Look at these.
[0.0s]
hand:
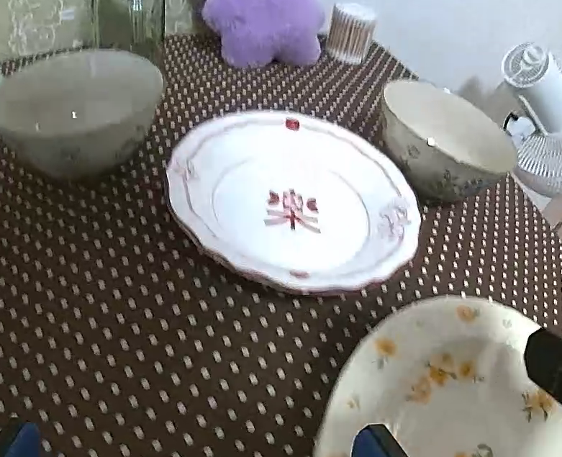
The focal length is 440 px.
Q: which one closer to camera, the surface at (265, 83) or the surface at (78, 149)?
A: surface at (78, 149)
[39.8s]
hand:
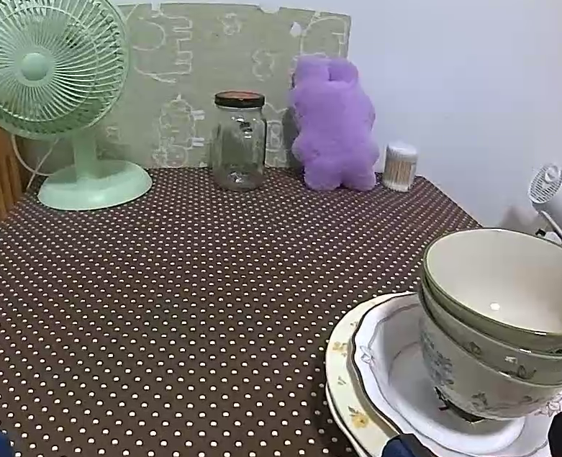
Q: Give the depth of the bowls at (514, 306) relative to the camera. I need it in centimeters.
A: 26.5
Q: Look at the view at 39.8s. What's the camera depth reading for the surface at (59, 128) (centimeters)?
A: 47.9
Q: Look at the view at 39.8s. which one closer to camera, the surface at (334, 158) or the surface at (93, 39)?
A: surface at (93, 39)
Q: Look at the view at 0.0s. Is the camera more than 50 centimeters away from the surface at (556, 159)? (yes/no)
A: yes
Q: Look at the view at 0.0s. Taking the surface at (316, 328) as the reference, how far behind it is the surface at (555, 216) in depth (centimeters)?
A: 95.4
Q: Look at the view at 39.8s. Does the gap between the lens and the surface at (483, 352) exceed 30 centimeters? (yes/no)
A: no
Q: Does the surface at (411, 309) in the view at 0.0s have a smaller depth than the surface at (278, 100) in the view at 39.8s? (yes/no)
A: yes
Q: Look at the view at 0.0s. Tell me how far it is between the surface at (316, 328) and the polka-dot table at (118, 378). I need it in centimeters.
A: 11.5
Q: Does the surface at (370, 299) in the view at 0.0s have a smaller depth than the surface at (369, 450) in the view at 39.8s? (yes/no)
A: no
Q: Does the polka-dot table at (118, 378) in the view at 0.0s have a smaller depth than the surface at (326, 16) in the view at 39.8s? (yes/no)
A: yes
